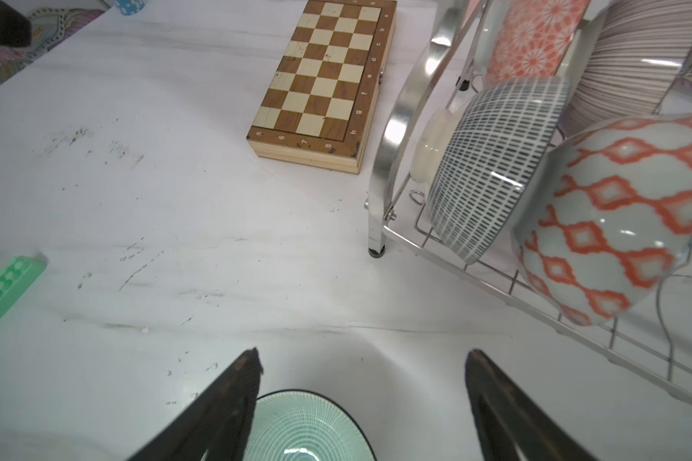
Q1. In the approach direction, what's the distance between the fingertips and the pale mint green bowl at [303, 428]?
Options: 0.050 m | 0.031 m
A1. 0.050 m

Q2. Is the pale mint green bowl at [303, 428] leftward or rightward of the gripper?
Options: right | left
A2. left

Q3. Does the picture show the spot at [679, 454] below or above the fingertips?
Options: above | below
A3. below

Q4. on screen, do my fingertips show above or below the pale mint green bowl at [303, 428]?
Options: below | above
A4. above

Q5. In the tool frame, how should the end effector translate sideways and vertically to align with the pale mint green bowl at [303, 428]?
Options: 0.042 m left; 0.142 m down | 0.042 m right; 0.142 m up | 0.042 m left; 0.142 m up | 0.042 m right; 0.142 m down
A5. 0.042 m left; 0.142 m down

